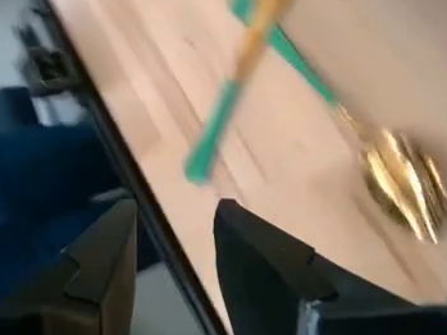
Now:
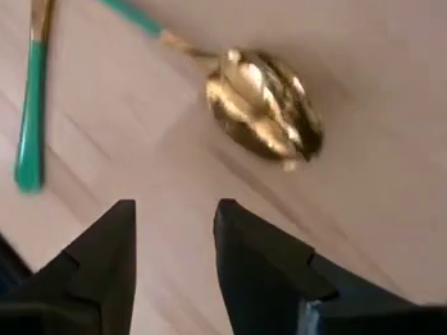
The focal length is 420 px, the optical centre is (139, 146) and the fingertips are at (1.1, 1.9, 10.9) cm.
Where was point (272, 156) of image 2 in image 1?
[408, 227]
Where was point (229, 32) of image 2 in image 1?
[389, 116]
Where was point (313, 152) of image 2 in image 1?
[440, 231]
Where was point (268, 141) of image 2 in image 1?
[408, 218]
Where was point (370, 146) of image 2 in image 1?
out of view
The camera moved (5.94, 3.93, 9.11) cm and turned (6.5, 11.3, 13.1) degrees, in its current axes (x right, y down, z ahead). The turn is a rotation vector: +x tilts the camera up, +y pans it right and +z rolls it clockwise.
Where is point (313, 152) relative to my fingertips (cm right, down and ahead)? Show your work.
Same point in image 1: (440, 231)
Lens distortion: small
Corrected for the turn = (440, 231) rotated by (-6.5, -11.3, -13.1) degrees = (349, 213)
Disparity in y = 213 − 152 = 61 px
Pixels from centre = 213 − 146 = 67 px
Depth = (focal length × move down − pixels from centre × move ahead) / disparity = (420 × 3.93 − 67 × 9.11) / 61 = (1650.6 − 610.37) / 61 = 1040.23 / 61 = 17.1 cm
Right of the camera = (x − centre x) × depth / focal length = (313 − 139) × 17.1 / 420 = 7.1 cm
Down from the camera = (y − centre y) × depth / focal length = (152 − 146) × 17.1 / 420 = 0.2 cm
From the fingertips = (right, down, depth) − fingertips = (7.1, 0.2, 17.1) − (1.1, 1.9, 10.9) = (6.0, -1.7, 6.2) cm
Between the fingers? no
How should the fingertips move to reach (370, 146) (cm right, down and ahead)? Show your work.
Same point in image 1: out of view, so can't triangulate
Depth ≈ 18.0 cm
Right of the camera = (x − centre x) × depth / focal length = (370 − 139) × 18.0 / 420 = 9.9 cm
Down from the camera = (y − centre y) × depth / focal length = (146 − 146) × 18.0 / 420 = 0.0 cm
From the fingertips = (right, down, depth) − fingertips = (9.9, 0.0, 18.0) − (1.1, 1.9, 10.9) = (8.8, -1.9, 7.1) cm
Between the fingers? no
